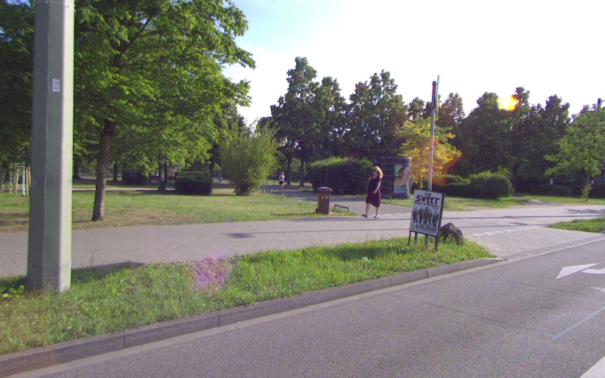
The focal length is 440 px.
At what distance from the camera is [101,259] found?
21.4 feet

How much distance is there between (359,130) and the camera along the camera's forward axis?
50356 millimetres

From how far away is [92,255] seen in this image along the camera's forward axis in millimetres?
6674

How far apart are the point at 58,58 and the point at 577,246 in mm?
11870

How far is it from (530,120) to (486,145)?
634 centimetres

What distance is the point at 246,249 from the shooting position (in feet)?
26.1

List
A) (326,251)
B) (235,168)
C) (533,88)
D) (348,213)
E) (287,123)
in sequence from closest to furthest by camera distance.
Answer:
(326,251) < (348,213) < (235,168) < (287,123) < (533,88)

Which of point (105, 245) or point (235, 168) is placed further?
point (235, 168)

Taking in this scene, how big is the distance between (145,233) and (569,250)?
31.4 ft

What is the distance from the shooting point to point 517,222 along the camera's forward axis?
15967mm

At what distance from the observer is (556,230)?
46.3 ft

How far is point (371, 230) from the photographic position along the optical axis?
11.4 m

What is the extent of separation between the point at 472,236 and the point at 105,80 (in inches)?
354

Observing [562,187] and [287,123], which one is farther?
[562,187]

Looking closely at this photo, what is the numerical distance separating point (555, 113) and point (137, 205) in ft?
188

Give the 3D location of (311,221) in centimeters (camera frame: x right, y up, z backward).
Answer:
(24, -89, -1271)

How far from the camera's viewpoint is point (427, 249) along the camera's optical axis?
8795 millimetres

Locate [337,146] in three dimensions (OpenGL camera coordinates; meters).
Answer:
(3.97, 4.64, -50.08)

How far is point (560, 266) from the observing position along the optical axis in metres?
8.51

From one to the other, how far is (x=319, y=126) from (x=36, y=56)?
4281cm

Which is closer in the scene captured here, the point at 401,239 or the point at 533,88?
the point at 401,239

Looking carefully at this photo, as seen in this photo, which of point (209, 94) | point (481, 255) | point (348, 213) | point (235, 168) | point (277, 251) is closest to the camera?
point (277, 251)

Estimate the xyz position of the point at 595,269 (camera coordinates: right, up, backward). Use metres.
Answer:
(5.35, -1.40, -8.21)
